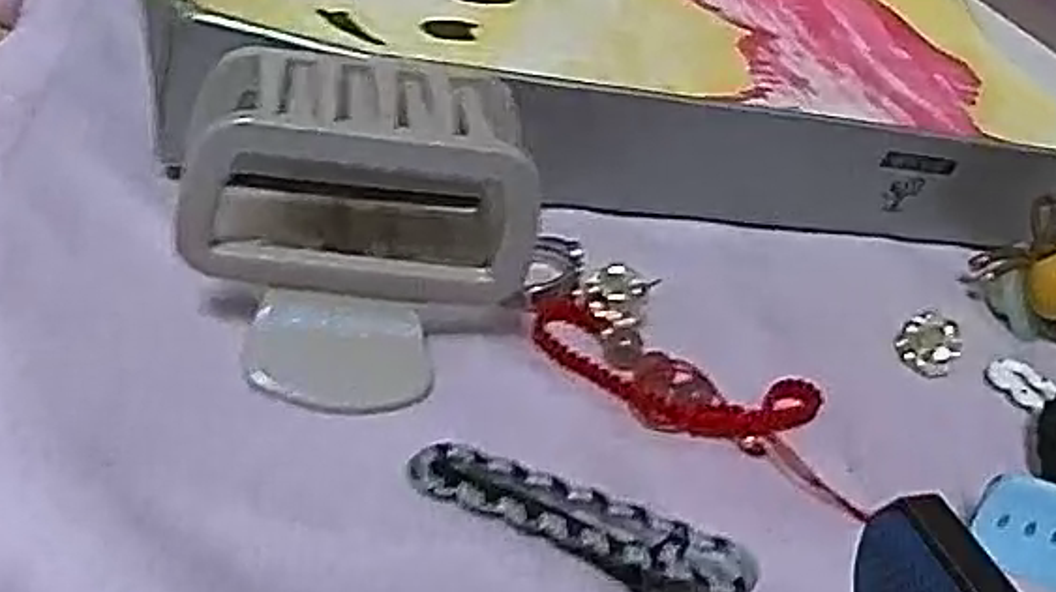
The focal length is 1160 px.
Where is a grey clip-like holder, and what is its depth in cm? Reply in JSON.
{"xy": [372, 193], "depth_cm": 20.2}
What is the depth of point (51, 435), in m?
0.173
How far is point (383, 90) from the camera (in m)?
0.200
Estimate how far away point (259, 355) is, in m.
0.202
